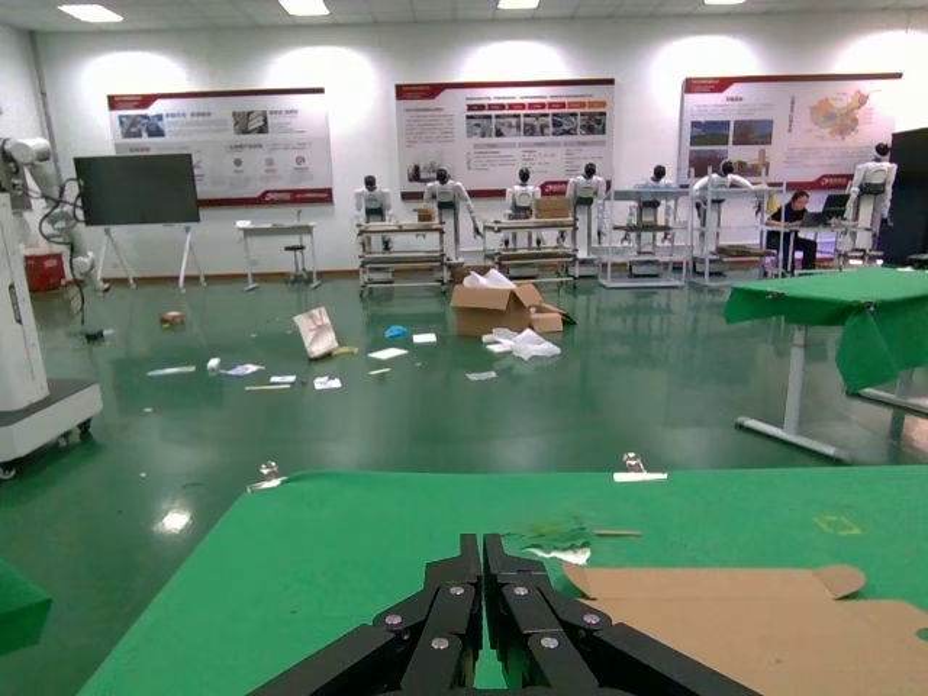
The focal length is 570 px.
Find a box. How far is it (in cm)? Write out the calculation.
Location: (485, 311)
Edge pixels: (456, 310), (529, 310)
Apparent size = 529 − 456 = 73 px
True size ≈ 56.1 cm
Depth = focal length × true size / apparent size = 570 × 56.1 / 73 = 438.0 cm
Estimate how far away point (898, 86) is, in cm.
565.1
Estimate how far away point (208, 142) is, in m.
5.795
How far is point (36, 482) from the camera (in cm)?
223.4
